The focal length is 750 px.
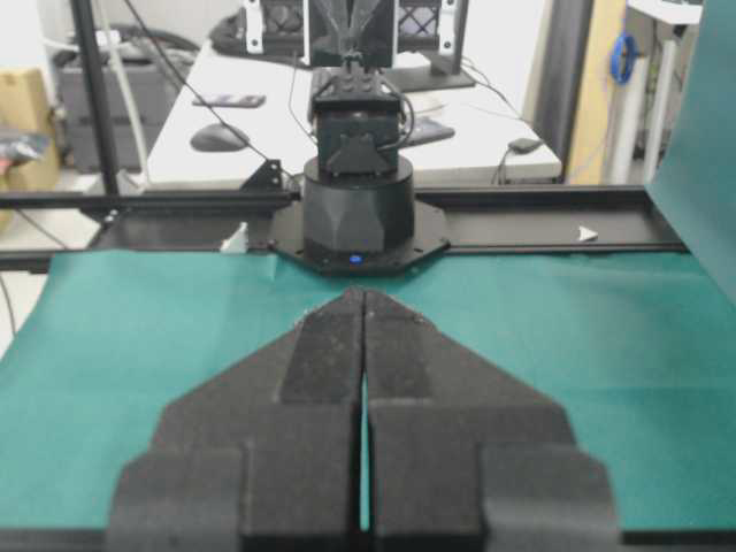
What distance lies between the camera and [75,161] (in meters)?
3.348

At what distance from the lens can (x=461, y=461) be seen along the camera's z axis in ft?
0.271

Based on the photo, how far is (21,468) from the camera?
0.538 m

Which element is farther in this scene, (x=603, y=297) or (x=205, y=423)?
(x=603, y=297)

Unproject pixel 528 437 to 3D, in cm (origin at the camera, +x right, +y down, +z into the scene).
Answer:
(1.9, 1.8, 8.7)

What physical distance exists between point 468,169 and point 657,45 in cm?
141.4

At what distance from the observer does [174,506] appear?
7.9cm

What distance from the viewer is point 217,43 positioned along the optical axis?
1.684m

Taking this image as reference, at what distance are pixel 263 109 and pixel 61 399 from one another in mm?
817

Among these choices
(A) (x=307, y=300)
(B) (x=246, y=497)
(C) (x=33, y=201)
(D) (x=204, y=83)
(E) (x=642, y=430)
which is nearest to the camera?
(B) (x=246, y=497)

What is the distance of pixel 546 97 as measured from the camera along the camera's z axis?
2.298 m

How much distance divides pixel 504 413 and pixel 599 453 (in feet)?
1.632

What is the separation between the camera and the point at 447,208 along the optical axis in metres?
0.936

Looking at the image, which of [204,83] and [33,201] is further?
[204,83]

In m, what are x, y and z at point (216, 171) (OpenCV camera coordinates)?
(-0.206, -0.162, 1.053)

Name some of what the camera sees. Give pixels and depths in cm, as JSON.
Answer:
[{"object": "black rail", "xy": [552, 224], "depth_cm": 89.5}]

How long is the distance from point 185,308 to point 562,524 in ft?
2.223

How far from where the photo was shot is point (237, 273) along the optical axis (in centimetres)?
79.0
